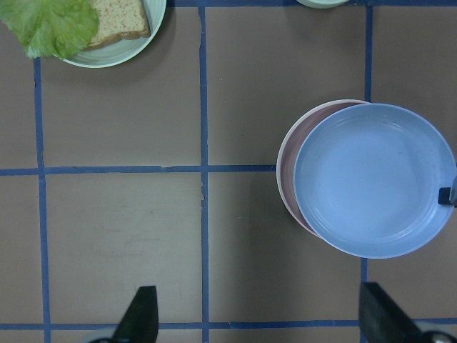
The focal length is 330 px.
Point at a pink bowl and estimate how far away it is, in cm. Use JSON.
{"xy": [313, 117], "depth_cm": 46.4}
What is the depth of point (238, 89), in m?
0.49
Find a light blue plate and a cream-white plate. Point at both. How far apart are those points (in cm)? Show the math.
Light blue plate: at (373, 166), depth ~ 44.9 cm
Cream-white plate: at (118, 53), depth ~ 47.4 cm
Difference across the image ~ 39.0 cm
Depth difference = 47.4 - 44.9 = 2.5 cm
Distance = sqrt(difference across the image**2 + depth difference**2) = sqrt(39.0**2 + 2.5**2) = 39.1 cm
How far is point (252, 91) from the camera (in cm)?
49.0
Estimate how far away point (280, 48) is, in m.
0.49
